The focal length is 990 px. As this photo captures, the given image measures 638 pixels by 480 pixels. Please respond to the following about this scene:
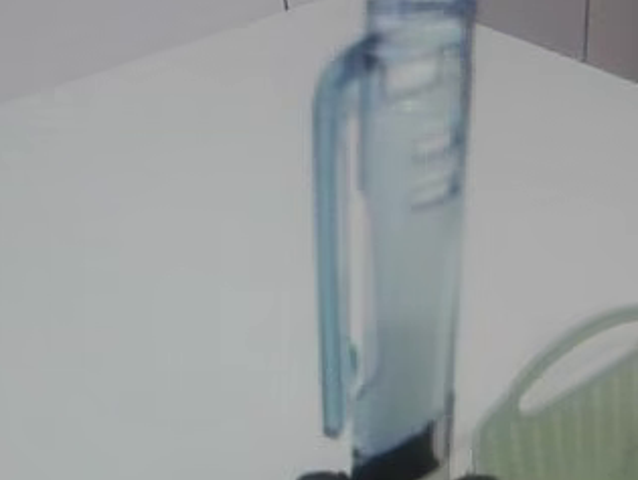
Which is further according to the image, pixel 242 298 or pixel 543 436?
pixel 242 298

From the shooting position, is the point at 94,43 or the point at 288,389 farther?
the point at 94,43

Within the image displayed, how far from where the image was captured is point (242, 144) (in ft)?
2.355

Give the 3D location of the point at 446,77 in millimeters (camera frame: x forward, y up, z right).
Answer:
(91, 15, 12)

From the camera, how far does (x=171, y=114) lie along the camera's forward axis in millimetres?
773

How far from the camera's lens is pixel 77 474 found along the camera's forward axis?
45.9cm

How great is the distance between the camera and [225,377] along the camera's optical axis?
504 millimetres

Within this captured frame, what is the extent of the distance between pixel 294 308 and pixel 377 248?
45.3 centimetres

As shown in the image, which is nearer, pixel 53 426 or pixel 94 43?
pixel 53 426

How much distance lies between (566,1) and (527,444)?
91.9 cm

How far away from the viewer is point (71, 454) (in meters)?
0.471

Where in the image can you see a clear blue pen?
[395,300]

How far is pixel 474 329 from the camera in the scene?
51.5 centimetres

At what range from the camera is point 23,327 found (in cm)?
55.9

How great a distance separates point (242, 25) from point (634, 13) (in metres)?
0.582

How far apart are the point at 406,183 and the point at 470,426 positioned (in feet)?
1.243

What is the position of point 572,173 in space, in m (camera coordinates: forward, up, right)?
(0.636, 0.043, 0.163)

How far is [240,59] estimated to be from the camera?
850 millimetres
